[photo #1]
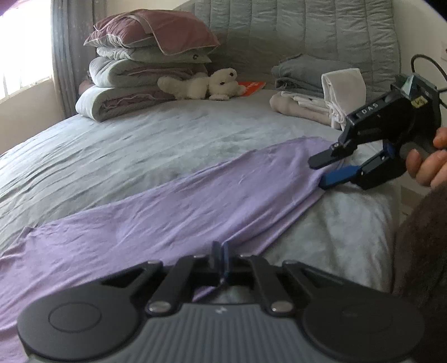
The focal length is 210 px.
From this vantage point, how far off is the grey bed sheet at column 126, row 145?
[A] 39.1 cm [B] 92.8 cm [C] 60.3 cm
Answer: A
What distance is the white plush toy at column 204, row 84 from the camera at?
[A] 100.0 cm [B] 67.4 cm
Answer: B
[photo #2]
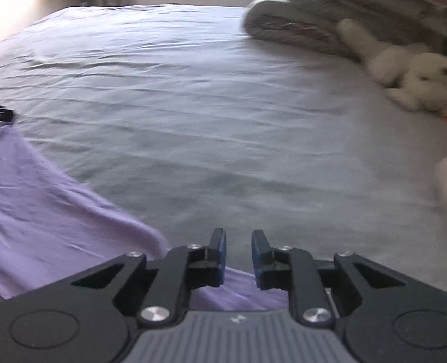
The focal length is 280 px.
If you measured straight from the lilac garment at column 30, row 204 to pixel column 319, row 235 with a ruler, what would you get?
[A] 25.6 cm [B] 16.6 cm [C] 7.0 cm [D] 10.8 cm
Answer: A
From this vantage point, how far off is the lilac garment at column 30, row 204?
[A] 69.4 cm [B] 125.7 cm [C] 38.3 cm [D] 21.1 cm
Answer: D
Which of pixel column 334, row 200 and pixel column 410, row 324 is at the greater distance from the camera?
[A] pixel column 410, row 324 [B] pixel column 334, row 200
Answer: B
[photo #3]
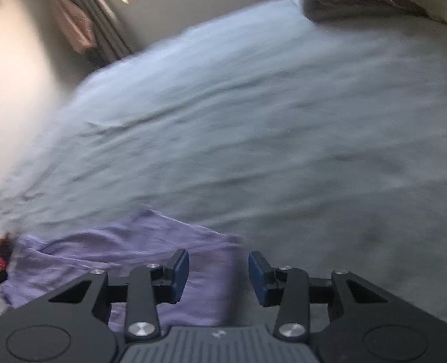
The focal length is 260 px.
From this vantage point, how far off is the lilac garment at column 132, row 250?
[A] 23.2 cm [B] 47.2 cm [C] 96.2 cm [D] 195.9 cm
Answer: A
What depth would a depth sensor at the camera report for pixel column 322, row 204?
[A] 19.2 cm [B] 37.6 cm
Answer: A
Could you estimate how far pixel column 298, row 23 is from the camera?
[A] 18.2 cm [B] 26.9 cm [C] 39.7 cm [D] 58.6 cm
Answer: D
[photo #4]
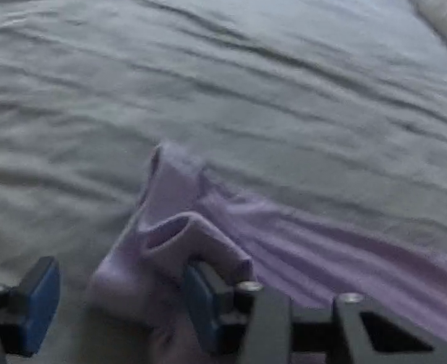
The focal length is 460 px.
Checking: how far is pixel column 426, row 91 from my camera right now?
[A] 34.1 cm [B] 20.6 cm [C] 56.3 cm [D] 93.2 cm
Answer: C
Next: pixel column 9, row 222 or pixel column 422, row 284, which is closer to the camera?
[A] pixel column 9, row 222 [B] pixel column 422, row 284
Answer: A
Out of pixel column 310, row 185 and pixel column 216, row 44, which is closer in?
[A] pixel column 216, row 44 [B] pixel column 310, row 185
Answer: B
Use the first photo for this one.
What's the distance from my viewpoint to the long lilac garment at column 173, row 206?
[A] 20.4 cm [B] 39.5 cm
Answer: A
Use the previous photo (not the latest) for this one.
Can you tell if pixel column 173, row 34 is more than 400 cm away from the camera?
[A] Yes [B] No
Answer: B
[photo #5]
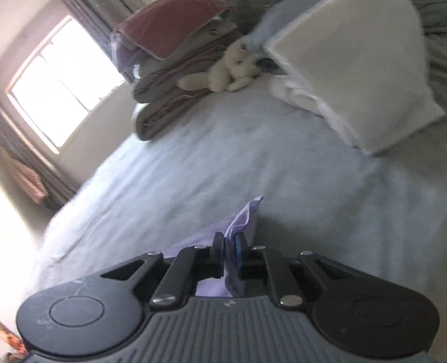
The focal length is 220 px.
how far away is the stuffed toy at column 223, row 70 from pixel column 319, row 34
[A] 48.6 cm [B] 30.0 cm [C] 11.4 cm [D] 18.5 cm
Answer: A
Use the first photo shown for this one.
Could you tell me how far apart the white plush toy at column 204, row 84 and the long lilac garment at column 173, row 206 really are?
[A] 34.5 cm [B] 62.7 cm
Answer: B
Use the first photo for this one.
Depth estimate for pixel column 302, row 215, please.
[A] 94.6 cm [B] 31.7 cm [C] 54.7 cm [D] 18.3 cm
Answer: D
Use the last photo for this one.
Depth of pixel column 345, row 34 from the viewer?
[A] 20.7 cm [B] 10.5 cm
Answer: B
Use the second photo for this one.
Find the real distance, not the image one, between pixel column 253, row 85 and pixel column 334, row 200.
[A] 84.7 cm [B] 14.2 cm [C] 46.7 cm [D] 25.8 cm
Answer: D
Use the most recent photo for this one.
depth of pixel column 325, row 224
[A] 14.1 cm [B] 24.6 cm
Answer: A
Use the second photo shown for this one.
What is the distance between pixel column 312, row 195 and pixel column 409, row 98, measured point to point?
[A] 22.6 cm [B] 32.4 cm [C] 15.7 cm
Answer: B
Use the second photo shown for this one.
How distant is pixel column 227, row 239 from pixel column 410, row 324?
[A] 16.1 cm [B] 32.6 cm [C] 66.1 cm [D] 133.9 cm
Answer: A
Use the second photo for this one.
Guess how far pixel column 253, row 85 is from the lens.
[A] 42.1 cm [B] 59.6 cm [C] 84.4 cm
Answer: A
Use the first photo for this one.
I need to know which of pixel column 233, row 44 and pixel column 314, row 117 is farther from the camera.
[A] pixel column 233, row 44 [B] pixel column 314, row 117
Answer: A
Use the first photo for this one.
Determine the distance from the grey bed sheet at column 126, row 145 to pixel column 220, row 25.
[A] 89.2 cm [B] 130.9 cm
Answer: A
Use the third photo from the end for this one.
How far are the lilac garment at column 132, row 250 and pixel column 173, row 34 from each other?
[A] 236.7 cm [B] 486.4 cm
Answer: A
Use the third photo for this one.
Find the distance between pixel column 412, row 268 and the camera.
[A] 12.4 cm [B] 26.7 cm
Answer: A
